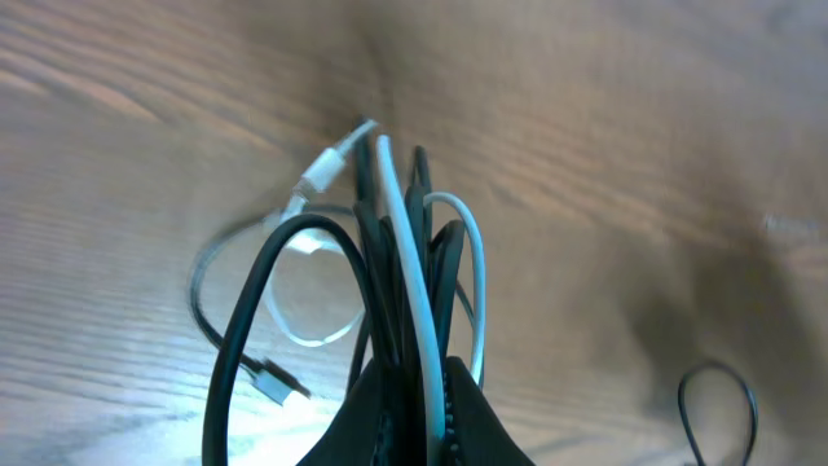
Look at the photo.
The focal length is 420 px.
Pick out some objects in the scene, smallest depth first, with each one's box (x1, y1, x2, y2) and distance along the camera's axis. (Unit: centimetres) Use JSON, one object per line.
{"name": "black cable", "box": [188, 205, 352, 374], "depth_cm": 27.7}
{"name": "white cable", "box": [263, 119, 376, 348], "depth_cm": 30.1}
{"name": "black cable", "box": [354, 136, 378, 211], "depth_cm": 30.9}

